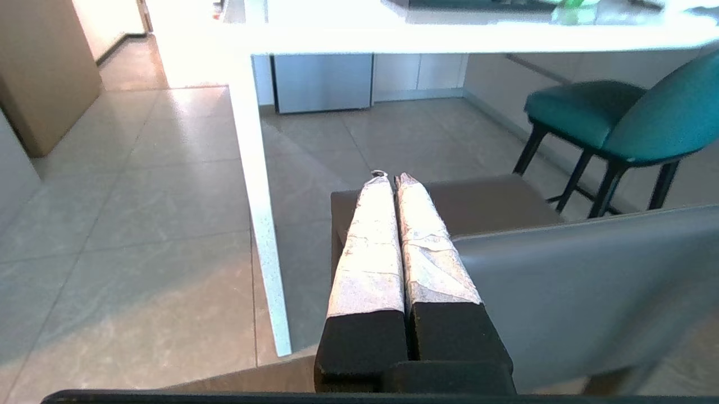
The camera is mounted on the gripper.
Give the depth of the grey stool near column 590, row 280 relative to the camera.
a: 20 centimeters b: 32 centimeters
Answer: b: 32 centimeters
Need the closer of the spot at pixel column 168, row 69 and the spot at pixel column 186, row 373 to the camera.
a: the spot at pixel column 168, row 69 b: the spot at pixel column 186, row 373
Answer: b: the spot at pixel column 186, row 373
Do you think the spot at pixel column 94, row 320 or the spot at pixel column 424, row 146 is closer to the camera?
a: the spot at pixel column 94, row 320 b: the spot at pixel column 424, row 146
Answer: a: the spot at pixel column 94, row 320
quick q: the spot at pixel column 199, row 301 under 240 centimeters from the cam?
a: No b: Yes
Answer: b: Yes
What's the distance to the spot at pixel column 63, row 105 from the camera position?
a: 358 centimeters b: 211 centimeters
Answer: b: 211 centimeters
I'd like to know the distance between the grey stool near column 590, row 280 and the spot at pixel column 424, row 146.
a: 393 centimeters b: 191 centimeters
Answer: b: 191 centimeters
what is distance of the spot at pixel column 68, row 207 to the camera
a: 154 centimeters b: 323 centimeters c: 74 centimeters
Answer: a: 154 centimeters
